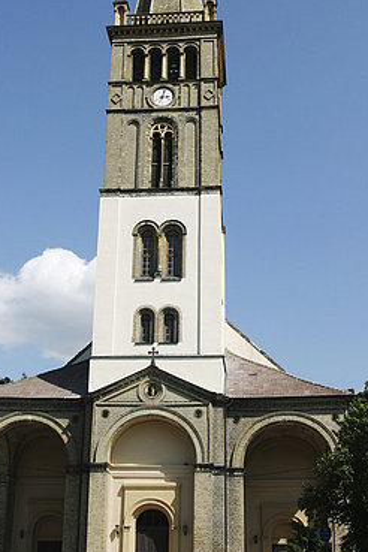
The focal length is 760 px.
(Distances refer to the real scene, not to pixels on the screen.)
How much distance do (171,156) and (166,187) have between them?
1.97 metres

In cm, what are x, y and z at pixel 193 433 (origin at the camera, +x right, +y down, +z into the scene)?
(42, 688, 3354)

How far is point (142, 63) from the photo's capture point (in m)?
40.8

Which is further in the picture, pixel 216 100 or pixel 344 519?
pixel 216 100

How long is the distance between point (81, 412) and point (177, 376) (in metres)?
4.73

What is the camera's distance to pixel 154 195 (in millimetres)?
37723

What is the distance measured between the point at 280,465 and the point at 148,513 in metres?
6.85

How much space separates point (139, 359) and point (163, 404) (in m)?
2.41

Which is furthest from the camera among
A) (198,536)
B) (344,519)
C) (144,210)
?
(144,210)

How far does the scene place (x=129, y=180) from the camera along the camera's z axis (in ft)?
126

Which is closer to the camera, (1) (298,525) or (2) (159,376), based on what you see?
(1) (298,525)

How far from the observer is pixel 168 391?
34280 millimetres

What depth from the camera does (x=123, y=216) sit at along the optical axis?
37566mm

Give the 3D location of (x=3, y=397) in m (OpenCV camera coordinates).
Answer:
(-8.34, 5.60, 35.17)

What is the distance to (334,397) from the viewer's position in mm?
33962

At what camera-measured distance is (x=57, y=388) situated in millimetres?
36149

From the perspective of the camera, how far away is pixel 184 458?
3441cm

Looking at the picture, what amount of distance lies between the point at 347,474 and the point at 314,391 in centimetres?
1081

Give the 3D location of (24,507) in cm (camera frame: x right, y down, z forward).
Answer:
(-787, 1145, 3773)

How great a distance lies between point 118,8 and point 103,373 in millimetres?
20734

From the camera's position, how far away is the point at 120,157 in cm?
3863

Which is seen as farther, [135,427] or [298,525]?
[135,427]

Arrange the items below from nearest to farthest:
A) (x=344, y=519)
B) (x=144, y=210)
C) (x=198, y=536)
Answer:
1. (x=344, y=519)
2. (x=198, y=536)
3. (x=144, y=210)
